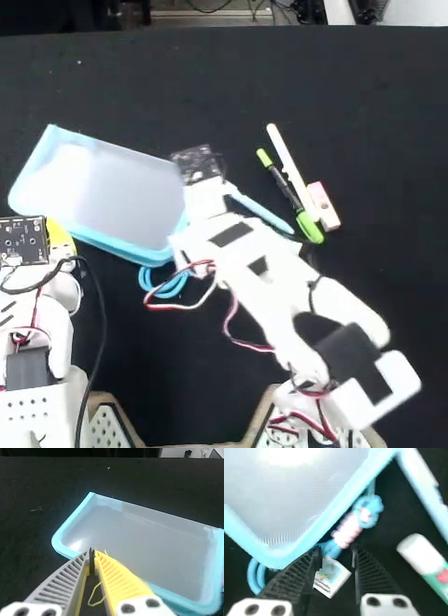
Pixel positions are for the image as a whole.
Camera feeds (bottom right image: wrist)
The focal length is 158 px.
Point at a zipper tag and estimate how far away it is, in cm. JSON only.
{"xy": [329, 580], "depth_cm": 13.6}
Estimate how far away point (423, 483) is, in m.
0.12
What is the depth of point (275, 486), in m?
0.13
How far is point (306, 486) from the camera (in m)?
0.13
